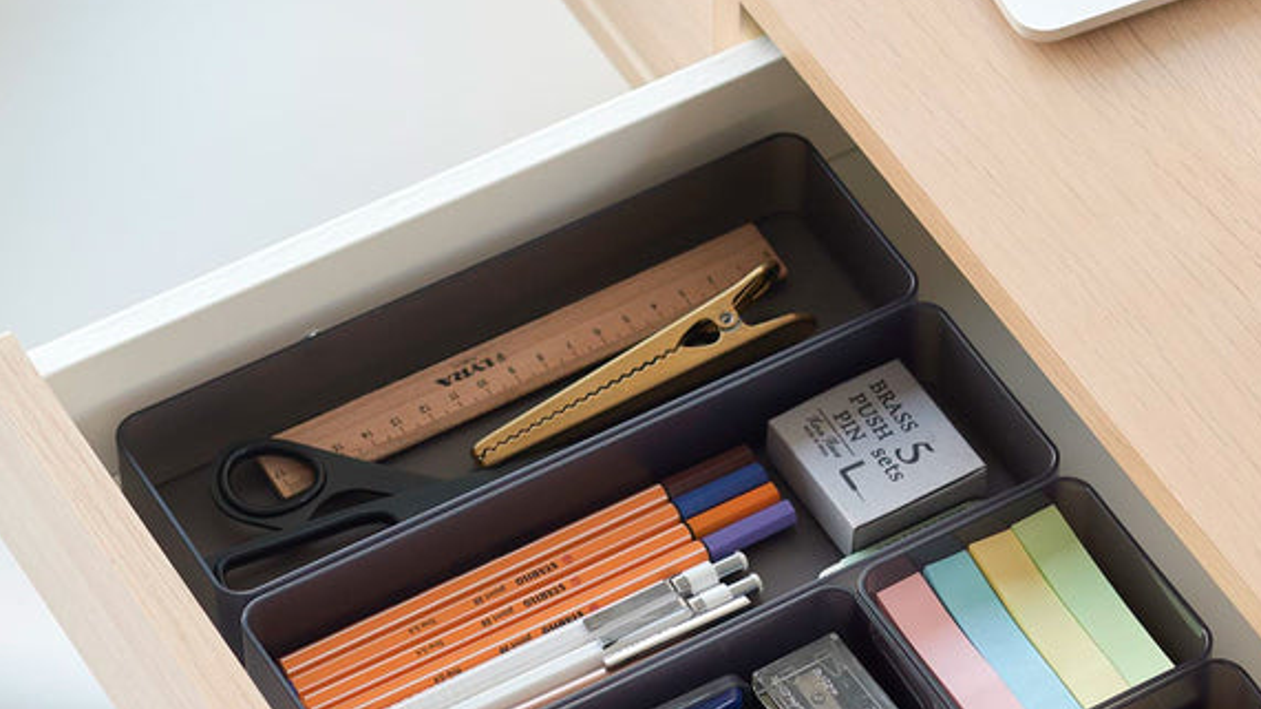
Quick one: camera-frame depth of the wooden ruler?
roughly 1.32 metres

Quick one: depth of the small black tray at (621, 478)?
roughly 1.30 metres

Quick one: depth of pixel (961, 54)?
roughly 1.23 metres

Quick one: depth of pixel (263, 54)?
roughly 1.58 metres

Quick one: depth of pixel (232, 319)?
roughly 1.27 metres

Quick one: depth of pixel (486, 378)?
roughly 1.32 metres

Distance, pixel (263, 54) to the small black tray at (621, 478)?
roughly 0.36 metres

